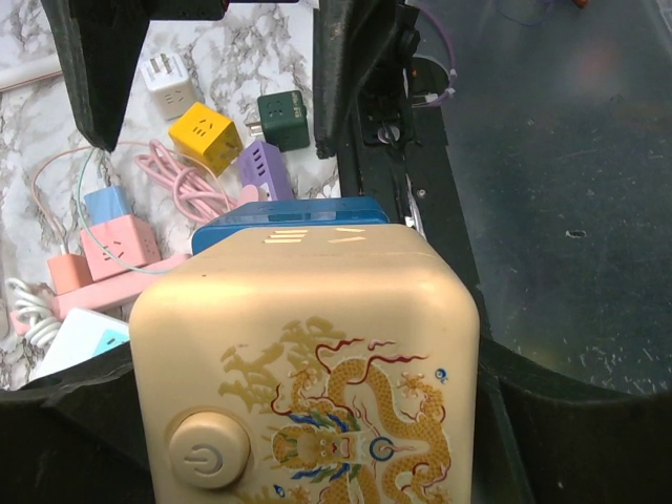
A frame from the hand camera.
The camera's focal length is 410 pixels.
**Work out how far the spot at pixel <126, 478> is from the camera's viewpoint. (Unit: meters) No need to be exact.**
0.03 meters

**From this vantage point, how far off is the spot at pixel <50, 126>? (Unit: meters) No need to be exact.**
0.58 meters

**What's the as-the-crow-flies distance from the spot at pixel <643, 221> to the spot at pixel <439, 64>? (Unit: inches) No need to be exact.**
14 inches

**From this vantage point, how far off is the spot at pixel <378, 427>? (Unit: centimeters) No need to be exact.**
3 centimeters

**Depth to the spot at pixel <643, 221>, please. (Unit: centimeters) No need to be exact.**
52 centimeters

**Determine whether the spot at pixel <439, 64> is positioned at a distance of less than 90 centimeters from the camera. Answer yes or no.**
yes

